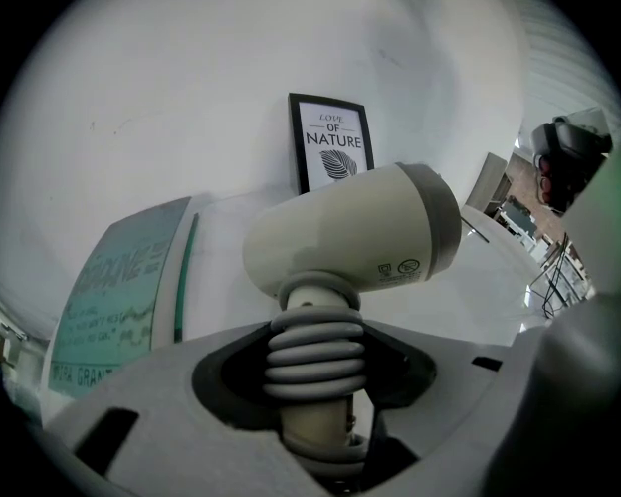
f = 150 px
- Let me check the distance from point [200, 148] to point [350, 328].
a) 1.116 m b) 0.188 m c) 0.340 m d) 0.616 m
- c
- Let me check the distance from point [192, 329] to point [175, 273].
a) 0.215 m b) 0.112 m c) 0.030 m d) 0.058 m
- d
- Let me check the distance from point [240, 213] to point [238, 127].
a) 0.157 m b) 0.077 m
- a
- From this vantage point, how far off is point [238, 127]?
a) 0.102 m b) 0.208 m c) 0.427 m
- b
- I'm trying to tell which is farther from the camera, point [200, 148] or point [267, 287].
a) point [200, 148] b) point [267, 287]
- a
- Camera distance of point [175, 273]?
a) 0.119 m b) 0.066 m
- a
